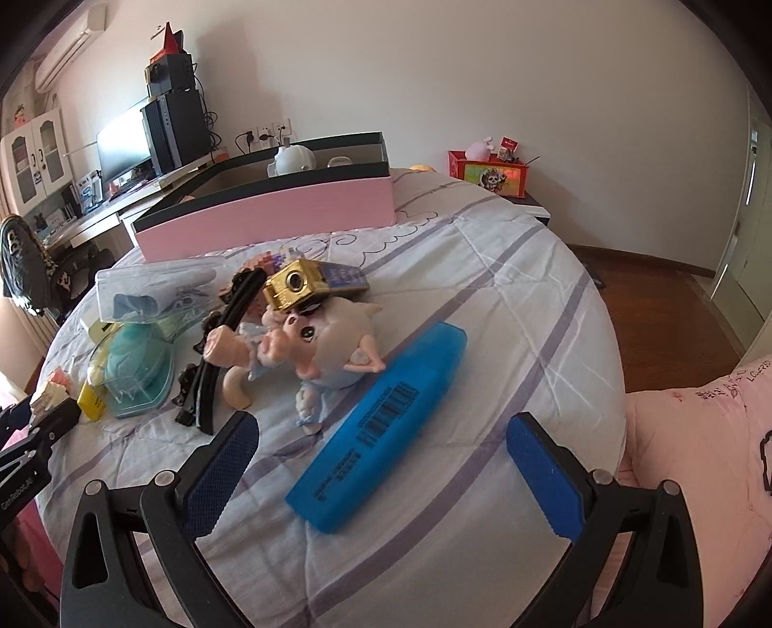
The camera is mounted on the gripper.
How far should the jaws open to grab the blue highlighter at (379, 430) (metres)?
roughly 0.025 metres

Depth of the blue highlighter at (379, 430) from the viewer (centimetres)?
It's about 10.2 centimetres away.

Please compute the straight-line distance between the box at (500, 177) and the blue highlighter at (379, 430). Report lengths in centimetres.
129.6 centimetres

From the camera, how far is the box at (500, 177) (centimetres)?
Roughly 107.4 centimetres from the viewpoint.

